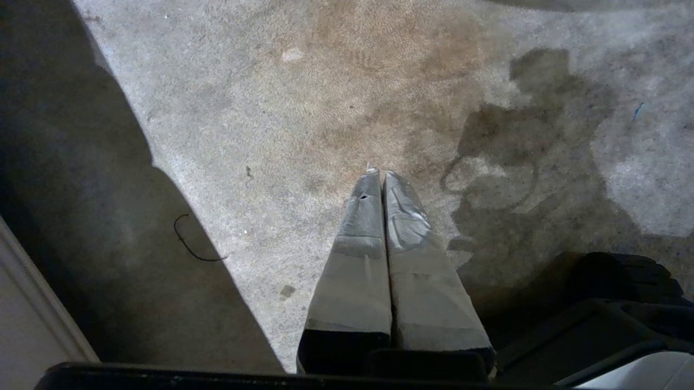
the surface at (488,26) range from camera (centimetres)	45.2
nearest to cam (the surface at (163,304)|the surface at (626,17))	surface at (626,17)
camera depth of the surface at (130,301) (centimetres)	56.1
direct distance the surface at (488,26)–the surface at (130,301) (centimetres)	66.8
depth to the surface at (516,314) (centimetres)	52.0
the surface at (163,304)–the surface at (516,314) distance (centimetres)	54.8
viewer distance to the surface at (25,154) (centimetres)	51.4
